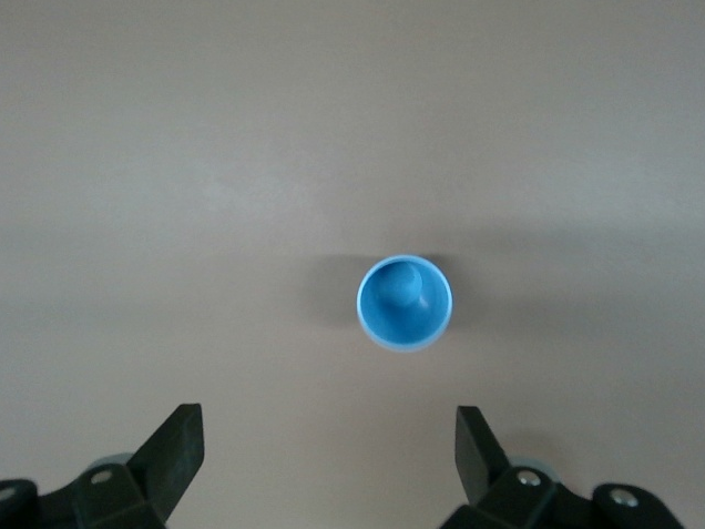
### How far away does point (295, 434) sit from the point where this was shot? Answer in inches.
19.5 inches.

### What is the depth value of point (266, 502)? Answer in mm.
506 millimetres.

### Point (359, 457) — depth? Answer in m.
0.493 metres.

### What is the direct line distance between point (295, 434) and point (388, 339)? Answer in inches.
7.7 inches.

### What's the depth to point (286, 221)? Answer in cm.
46.7 centimetres.

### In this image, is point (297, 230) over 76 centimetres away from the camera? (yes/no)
No.

